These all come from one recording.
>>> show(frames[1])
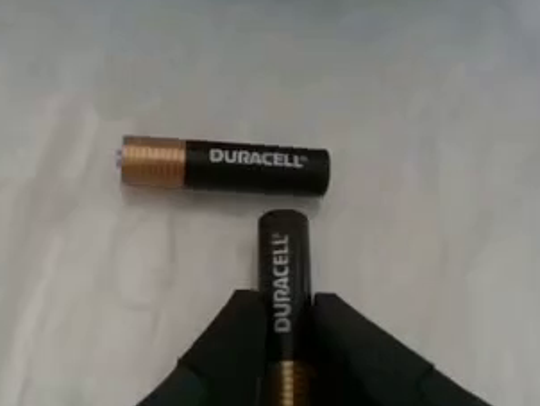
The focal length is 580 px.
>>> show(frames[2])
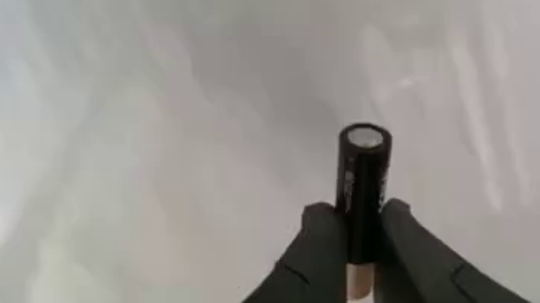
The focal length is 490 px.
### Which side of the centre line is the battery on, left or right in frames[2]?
Right

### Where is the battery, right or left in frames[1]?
Left

